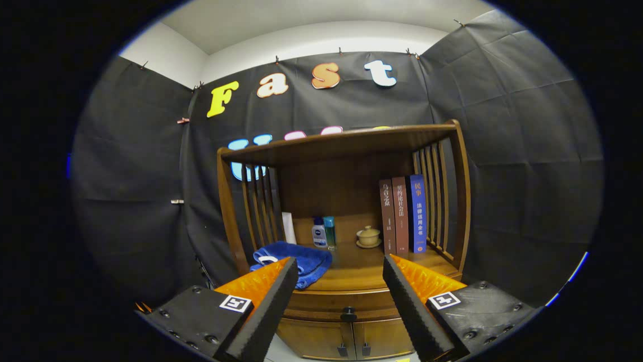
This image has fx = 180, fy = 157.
depth order the drawer at column 344, row 301 vs the soft blue towel at column 302, row 260 - farther - the soft blue towel
depth order point column 287, row 138 vs the lidded cup at column 367, row 236 - farther - point column 287, row 138
depth order point column 256, row 277 vs point column 378, row 124 - farther - point column 378, row 124
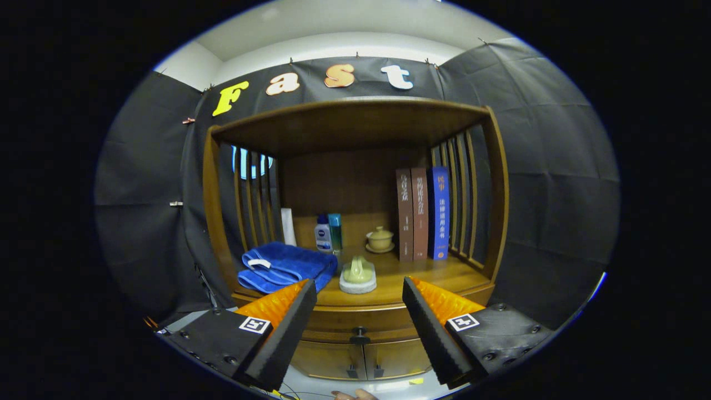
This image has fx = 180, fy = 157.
depth order the folded blue towel at column 286, row 266 vs the saucer at column 386, row 250 - farther - the saucer
depth order the drawer at column 383, row 321 vs point column 308, row 135 - farther - point column 308, row 135
depth order the countertop at column 433, row 275 vs point column 411, row 170 - farther - point column 411, row 170
